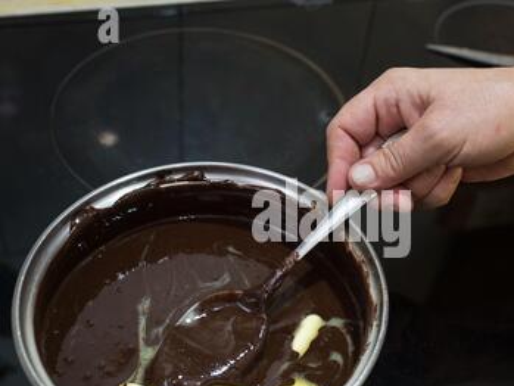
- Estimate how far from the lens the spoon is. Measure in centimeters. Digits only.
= 57.5
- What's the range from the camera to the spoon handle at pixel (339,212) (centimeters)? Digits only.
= 58.2
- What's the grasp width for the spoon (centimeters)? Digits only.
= 4.0
